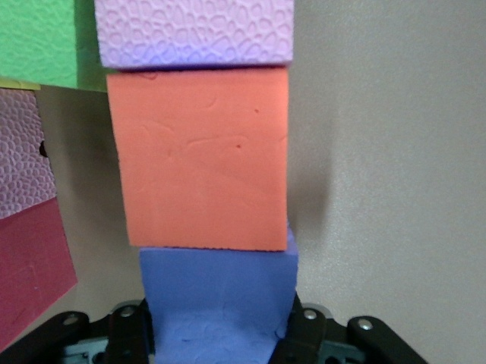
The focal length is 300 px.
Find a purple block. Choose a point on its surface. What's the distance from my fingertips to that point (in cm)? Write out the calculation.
Where the fingertips would meet: pixel (226, 296), depth ≈ 16.4 cm
Purple block: pixel (147, 33), depth ≈ 8.3 cm
Ahead = object depth − fingertip depth = 8.3 − 16.4 = -8.1 cm
Right of the fingertips ≈ -1.8 cm
Down from the fingertips ≈ -10.6 cm
Distance = √(ahead² + right² + down²) = √((-8.1)² + (-1.8)² + (-10.6)²) = 13.5 cm
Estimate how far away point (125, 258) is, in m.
0.177
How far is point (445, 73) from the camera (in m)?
0.137
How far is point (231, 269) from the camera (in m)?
0.103
